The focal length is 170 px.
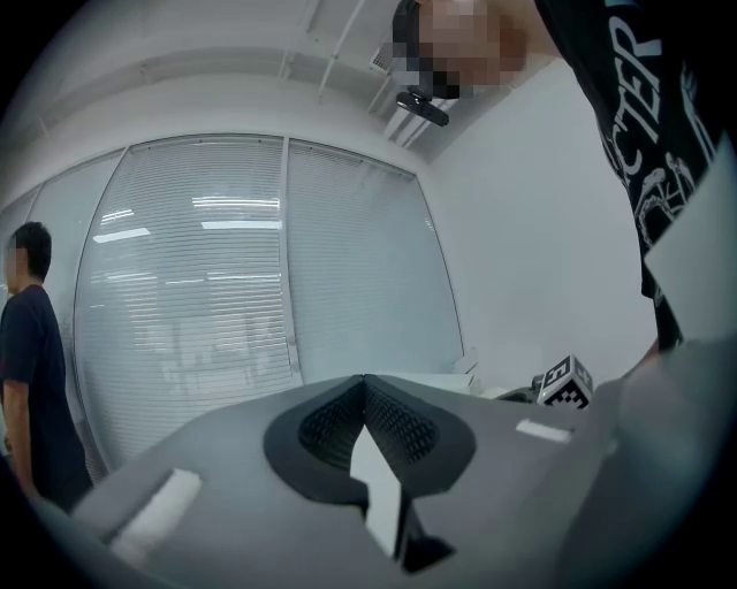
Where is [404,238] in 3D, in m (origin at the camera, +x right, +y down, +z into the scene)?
(0.233, -0.355, 1.084)

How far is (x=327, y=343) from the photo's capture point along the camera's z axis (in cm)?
71.3

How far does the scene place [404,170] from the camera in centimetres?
127.5

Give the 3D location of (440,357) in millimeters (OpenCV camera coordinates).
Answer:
(453, 405, 1018)

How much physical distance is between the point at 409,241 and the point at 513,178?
37.82 inches

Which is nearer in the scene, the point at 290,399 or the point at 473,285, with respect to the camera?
the point at 290,399

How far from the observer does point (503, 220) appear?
101.3 centimetres

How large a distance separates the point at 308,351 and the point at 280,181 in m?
0.841

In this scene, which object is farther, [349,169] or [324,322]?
[349,169]

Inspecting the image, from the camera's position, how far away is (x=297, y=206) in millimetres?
775

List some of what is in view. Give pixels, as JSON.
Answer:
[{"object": "glass wall", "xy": [230, 287]}]

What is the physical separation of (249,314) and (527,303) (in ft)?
4.999

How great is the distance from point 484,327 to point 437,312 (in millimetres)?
415

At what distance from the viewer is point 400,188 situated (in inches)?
47.20

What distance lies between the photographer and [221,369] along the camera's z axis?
1.616 feet

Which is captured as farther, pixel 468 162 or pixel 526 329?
pixel 468 162

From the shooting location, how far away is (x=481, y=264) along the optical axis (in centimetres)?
115.0

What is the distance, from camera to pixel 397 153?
132.3 cm
